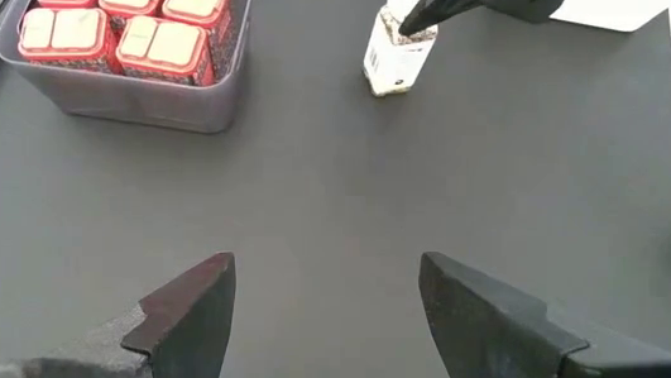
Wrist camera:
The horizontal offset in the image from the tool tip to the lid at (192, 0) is 9.1 cm to the left.
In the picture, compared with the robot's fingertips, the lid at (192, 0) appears higher.
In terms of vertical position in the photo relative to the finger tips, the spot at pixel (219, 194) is further up.
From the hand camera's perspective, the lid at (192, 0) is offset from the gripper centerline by 10.0 cm up.
